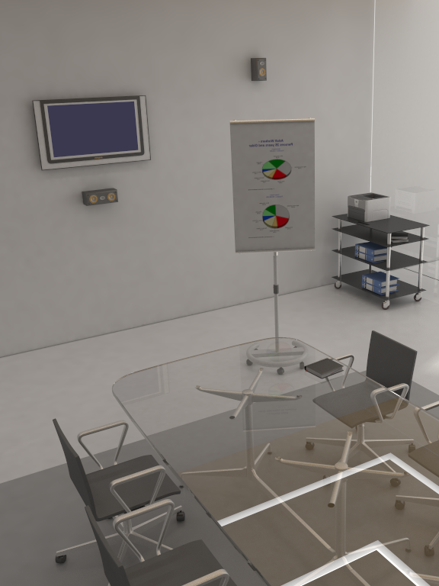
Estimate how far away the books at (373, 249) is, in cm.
738.7
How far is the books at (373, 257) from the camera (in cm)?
741.0
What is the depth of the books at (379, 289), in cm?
738.8
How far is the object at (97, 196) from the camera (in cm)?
624.1
